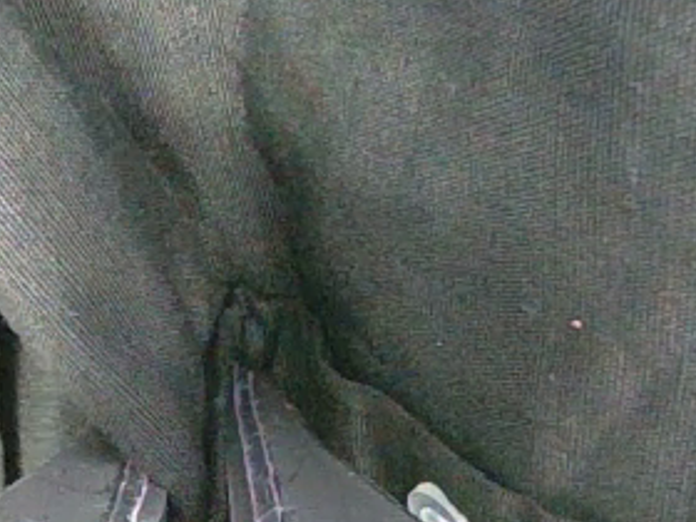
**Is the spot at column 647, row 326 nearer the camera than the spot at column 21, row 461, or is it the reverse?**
The spot at column 647, row 326.

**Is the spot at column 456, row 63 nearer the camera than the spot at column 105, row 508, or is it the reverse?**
The spot at column 105, row 508.

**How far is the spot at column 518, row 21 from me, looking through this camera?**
Approx. 11.8 centimetres.

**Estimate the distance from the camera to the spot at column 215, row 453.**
Approx. 12.1 centimetres.

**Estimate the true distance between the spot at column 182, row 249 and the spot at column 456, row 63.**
Approx. 4.4 centimetres.

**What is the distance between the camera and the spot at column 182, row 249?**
Approx. 13.3 centimetres.

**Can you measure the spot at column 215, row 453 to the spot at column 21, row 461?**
Approx. 6.9 centimetres.

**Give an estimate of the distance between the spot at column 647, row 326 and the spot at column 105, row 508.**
Approx. 7.2 centimetres.

